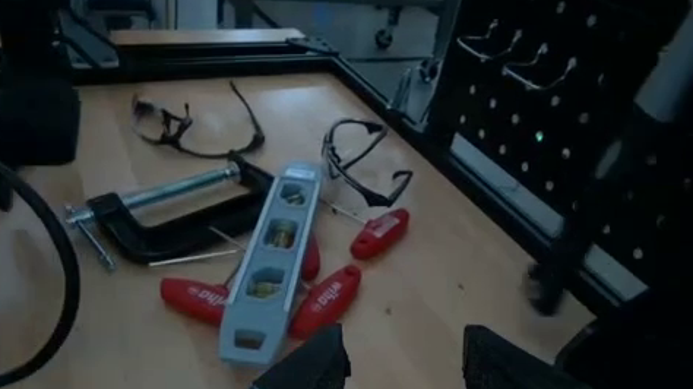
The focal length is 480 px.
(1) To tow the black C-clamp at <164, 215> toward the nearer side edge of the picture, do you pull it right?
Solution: No
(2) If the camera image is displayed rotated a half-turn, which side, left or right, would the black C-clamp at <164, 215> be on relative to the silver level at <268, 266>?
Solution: Right
